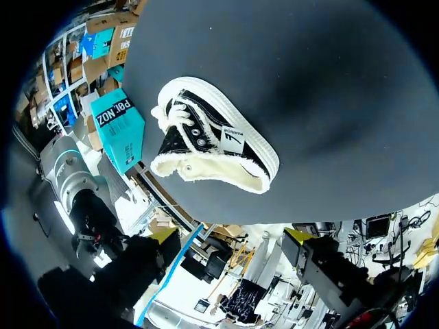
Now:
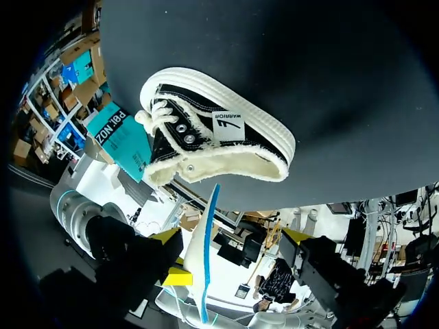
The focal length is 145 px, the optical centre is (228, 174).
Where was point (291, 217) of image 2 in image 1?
[259, 241]
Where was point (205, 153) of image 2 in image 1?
[211, 156]
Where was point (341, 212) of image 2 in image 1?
hidden
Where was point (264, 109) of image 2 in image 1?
[262, 134]
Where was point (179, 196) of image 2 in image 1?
[154, 199]
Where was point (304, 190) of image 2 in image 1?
[280, 207]
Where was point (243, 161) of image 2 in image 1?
[234, 171]
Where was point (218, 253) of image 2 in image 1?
[181, 265]
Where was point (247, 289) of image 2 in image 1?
[207, 304]
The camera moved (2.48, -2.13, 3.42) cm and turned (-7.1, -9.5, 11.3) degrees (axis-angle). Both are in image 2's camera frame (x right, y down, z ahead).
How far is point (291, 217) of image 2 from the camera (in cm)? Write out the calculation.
Same point in image 1: (259, 241)
Lens distortion: too large to triangulate
Depth by eye ≈ 240.2 cm
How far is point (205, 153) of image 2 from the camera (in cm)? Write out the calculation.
Same point in image 1: (211, 156)
Lens distortion: small
Corrected for the turn = (211, 156) rotated by (7.1, 9.5, -11.3) degrees = (230, 139)
Parallax in x = 230 − 205 = 25 px
Pixels from centre = 230 − 228 = 2 px
Depth = (focal length × move right − pixels from centre × move ahead) / parallax = (145 × 2.48 − 2 × 3.42) / 25 = (359.6 − 6.84) / 25 = 352.76 / 25 = 14.1 cm
